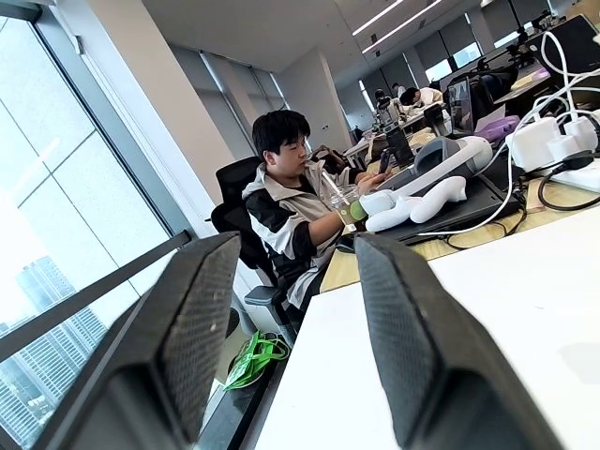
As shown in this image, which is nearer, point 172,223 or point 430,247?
point 430,247

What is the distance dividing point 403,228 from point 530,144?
0.267m

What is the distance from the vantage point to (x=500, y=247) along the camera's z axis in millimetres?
414

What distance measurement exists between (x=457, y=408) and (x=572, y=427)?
23.9 cm

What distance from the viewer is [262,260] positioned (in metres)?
1.232

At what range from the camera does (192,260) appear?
2.86 inches

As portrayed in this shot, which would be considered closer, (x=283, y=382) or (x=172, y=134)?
(x=283, y=382)

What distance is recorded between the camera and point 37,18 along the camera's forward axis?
1408 millimetres

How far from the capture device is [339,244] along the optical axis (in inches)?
29.40

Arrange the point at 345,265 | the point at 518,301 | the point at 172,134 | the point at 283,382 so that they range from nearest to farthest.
1. the point at 518,301
2. the point at 283,382
3. the point at 345,265
4. the point at 172,134

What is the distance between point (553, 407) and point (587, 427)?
0.023 meters

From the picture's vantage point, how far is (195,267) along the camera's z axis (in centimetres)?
7.0

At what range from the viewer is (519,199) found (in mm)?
495

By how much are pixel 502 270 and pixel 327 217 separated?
2.163 feet

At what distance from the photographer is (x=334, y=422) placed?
0.296 m

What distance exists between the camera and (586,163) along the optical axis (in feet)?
1.480

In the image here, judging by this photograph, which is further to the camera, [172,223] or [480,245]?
[172,223]

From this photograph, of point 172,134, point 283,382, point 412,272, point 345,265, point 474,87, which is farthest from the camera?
point 172,134

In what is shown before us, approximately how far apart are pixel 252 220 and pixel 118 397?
109.3cm

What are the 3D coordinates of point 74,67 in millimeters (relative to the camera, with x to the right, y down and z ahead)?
(-1145, -842, 1446)

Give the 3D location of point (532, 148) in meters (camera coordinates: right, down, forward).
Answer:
(0.433, -0.154, 0.526)

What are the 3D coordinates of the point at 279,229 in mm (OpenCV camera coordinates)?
(-67, -12, 1039)

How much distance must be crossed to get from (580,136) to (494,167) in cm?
18.3
